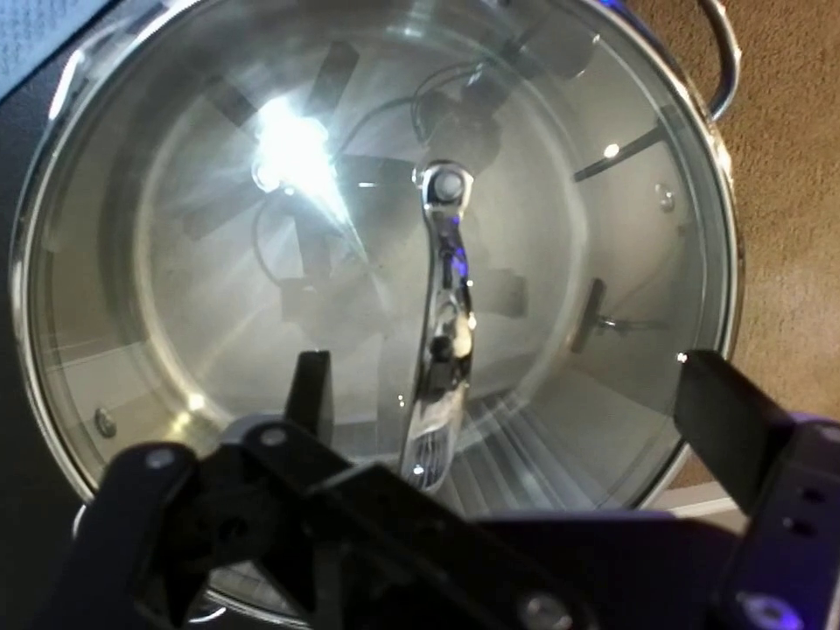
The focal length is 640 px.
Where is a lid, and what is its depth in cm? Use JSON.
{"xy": [222, 234], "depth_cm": 31.4}
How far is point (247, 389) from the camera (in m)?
0.335
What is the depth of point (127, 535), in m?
0.090
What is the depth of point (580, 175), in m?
0.311
